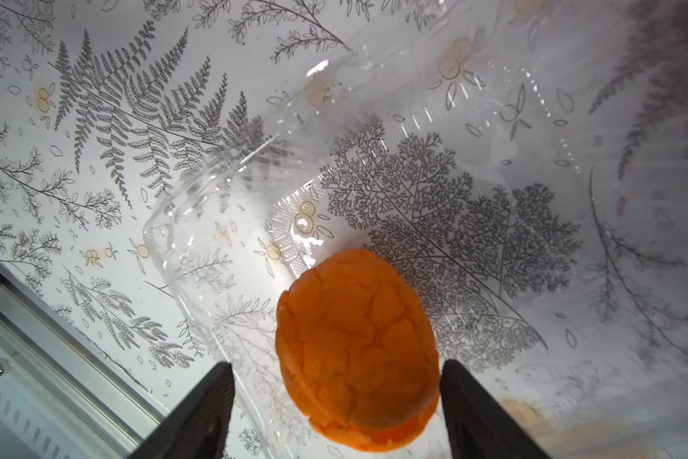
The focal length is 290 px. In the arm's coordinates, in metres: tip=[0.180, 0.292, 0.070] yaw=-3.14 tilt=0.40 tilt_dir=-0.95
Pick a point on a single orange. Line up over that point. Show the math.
Single orange: pixel (356, 346)
Where the gripper would land: (334, 377)
Error right in the picture ≈ 0.008 m
Error up in the picture ≈ 0.013 m
Picture right, in the arm's axes = (cos(yaw), sin(yaw)) = (cos(-3.14), sin(-3.14)) = (-1.000, -0.002)
Picture up, in the arm's axes = (-sin(yaw), cos(yaw)) = (0.002, -1.000)
Move = error right · picture right + error up · picture up = 0.008 · (-1.000, -0.002) + 0.013 · (0.002, -1.000) = (-0.008, -0.013) m
Goal = tip + move = (0.180, 0.292) + (-0.008, -0.013) = (0.172, 0.279) m
Length of the move = √((-0.008)² + (-0.013)²) = 0.015 m
Already lined up (within 0.02 m)? 0.015 < 0.02, so yes
